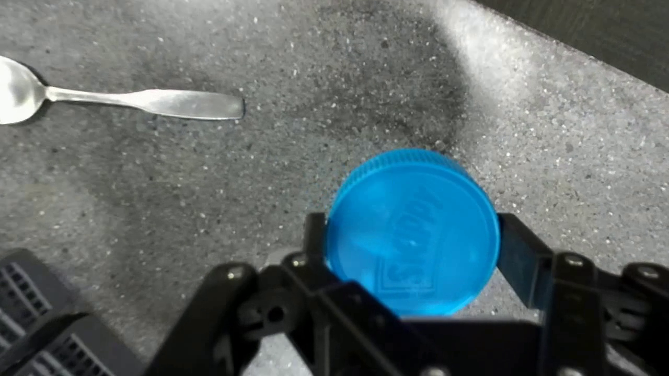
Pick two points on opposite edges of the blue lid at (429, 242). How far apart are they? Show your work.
Actual size ≈ 6.9 cm
Edge pixels: (343, 182), (487, 282)
Size in pixels = √((487 - 343)² + (282 - 182)²) = 175 px
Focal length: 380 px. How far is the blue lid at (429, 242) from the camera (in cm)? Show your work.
Distance = focal length · actual size / size in pixels = 380 · 6.9 / 175 = 15.0 cm
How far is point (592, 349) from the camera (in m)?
0.08
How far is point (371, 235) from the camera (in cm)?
14.8
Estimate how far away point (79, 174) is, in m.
0.24
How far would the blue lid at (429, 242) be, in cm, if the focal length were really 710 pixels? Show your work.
Distance = focal length · actual size / size in pixels = 710 · 6.9 / 175 = 28.0 cm
